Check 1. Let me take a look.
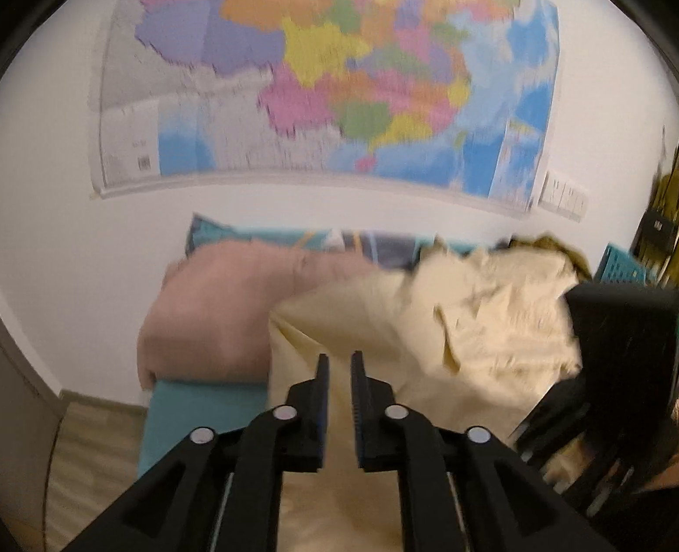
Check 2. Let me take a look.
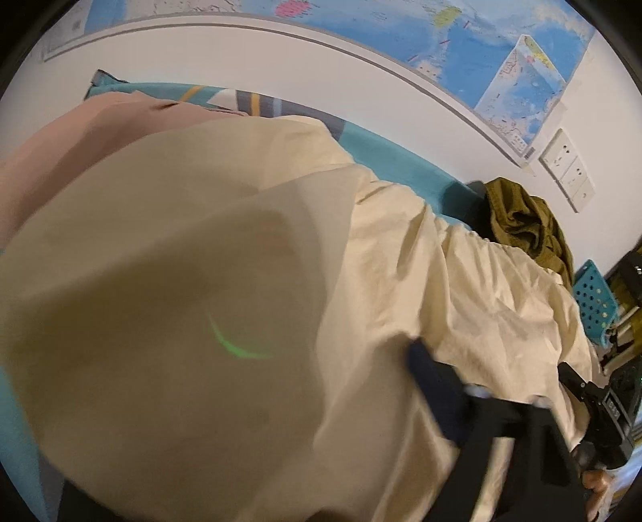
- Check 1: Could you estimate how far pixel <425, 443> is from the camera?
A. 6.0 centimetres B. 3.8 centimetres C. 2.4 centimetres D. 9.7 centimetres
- A
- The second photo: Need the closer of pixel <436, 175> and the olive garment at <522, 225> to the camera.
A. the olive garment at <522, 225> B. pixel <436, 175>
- A
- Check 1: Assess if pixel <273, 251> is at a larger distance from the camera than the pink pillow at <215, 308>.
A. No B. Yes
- B
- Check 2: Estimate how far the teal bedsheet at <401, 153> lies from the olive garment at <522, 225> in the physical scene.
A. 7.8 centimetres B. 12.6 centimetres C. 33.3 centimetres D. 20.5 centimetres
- D
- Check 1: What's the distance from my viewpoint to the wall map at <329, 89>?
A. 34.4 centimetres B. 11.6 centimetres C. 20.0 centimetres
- A
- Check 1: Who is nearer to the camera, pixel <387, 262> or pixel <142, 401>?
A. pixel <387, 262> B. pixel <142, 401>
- A
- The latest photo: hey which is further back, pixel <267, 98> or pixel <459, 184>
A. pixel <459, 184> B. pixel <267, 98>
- A
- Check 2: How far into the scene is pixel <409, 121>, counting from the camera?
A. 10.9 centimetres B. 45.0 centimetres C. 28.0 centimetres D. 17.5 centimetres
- C
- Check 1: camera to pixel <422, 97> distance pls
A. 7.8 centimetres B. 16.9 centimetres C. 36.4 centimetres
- C
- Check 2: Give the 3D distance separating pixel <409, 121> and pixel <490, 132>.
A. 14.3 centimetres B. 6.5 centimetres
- A
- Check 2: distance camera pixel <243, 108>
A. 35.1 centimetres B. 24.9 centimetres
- B
